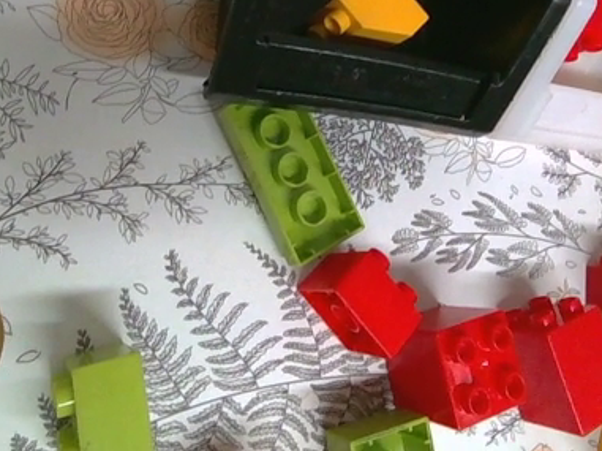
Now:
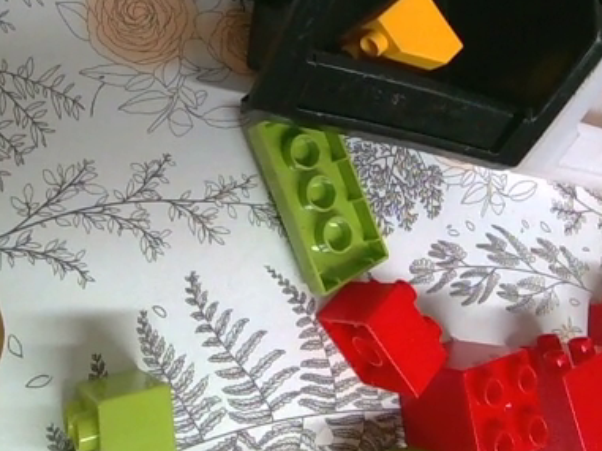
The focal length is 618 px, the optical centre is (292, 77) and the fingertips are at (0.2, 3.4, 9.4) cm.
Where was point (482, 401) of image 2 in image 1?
[455, 360]
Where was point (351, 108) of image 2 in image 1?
[311, 85]
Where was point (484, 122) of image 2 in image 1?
[450, 90]
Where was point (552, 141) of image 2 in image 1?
[524, 104]
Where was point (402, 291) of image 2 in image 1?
[372, 259]
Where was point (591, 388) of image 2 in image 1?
[578, 345]
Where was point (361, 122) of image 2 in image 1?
[322, 98]
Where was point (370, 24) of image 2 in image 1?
[331, 3]
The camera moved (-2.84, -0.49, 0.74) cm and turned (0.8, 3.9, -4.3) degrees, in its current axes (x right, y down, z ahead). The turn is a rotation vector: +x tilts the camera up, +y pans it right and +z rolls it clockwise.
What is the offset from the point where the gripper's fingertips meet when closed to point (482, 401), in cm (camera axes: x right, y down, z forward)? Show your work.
Same point in image 1: (455, 360)
Lens distortion: small
With the camera's turn undone = (455, 360) rotated by (-0.8, -3.9, 4.3) degrees = (390, 376)
Disparity in x = 390 − 482 = -92 px
Pixels from centre = 390 − 292 = 98 px
Depth = (focal length × move right − pixels from centre × move ahead) ÷ disparity = (618 × (-2.84) − 98 × 0.74) ÷ (-92) = (-1755.12 − 72.52) ÷ (-92) = -1827.64 ÷ (-92) = 19.9 cm
Right of the camera ≈ 6.2 cm
Down from the camera ≈ 10.6 cm
From the fingertips = (right, down, depth) − fingertips = (6.2, 10.6, 19.9) − (0.2, 3.4, 9.4) = (6.0, 7.2, 10.5) cm
Between the fingers? no
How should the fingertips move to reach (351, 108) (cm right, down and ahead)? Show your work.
Same point in image 1: (311, 85)
Lens distortion: small
With the camera's turn undone = (311, 85) rotated by (-0.8, -3.9, 4.3) degrees = (268, 93)
Disparity in x = 268 − 351 = -83 px
Pixels from centre = 268 − 292 = -24 px
Depth = (focal length × move right − pixels from centre × move ahead) ÷ disparity = (618 × (-2.84) − (-24) × 0.74) ÷ (-83) = (-1755.12 − (-17.76)) ÷ (-83) = -1737.36 ÷ (-83) = 20.9 cm
Right of the camera = (x − centre x) × depth ÷ focal length = (351 − 292) × 20.9 ÷ 618 = 2.0 cm
Down from the camera = (y − centre y) × depth ÷ focal length = (108 − 77) × 20.9 ÷ 618 = 1.0 cm
From the fingertips = (right, down, depth) − fingertips = (2.0, 1.0, 20.9) − (0.2, 3.4, 9.4) = (1.8, -2.4, 11.5) cm
Between the fingers? no
